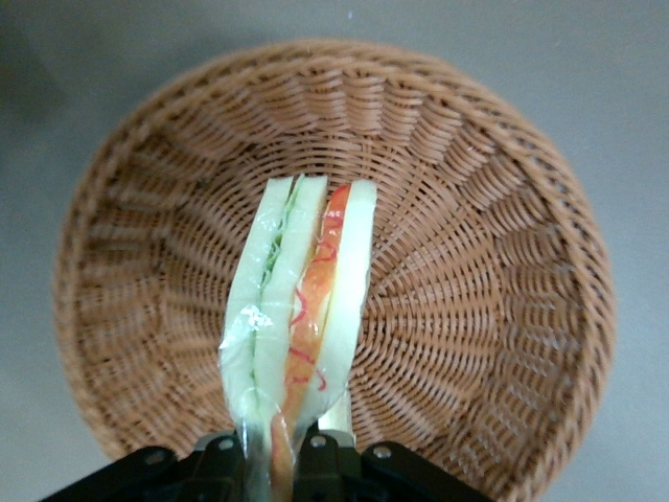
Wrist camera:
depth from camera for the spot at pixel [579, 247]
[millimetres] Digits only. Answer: 186
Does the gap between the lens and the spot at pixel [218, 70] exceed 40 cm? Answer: No
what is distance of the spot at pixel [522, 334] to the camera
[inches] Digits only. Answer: 9.1
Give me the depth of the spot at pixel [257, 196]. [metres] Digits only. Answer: 0.238
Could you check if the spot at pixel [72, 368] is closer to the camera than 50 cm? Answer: Yes
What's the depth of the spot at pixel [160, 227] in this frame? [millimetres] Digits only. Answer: 245
